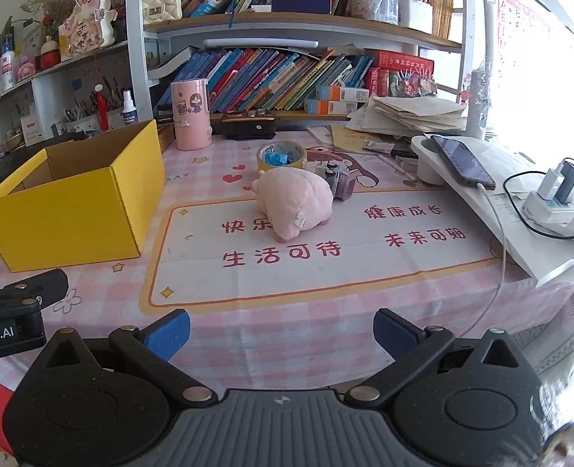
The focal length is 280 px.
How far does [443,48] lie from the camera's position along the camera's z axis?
2.223 ft

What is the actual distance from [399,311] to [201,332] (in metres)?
0.190

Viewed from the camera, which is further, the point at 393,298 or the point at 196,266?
the point at 196,266

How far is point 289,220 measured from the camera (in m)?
0.311

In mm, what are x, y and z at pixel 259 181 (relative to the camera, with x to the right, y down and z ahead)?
(-35, -66, 356)

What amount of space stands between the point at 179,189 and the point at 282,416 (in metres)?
0.447

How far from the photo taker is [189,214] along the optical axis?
38.4 cm

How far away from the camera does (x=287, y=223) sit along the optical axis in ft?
1.027

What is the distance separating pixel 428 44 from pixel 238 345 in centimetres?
99.6

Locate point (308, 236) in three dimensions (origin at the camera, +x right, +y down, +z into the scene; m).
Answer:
(0.026, 0.003, 0.344)

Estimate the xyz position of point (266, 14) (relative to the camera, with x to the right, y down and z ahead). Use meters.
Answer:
(-0.046, -0.543, 0.551)

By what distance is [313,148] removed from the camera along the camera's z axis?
0.604m

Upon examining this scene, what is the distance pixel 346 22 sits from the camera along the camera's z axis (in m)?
0.579

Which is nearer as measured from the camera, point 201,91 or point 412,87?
point 201,91

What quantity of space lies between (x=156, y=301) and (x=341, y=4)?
0.856m

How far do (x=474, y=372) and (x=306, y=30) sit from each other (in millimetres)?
905

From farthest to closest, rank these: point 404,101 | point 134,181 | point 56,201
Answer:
point 404,101 → point 134,181 → point 56,201

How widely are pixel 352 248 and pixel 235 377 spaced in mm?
199

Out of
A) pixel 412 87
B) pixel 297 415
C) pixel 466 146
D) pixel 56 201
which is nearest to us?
pixel 297 415

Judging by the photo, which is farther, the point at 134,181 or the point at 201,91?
the point at 201,91

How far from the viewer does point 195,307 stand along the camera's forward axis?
0.827ft

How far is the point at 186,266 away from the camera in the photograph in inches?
11.70

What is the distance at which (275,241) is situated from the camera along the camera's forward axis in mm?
336
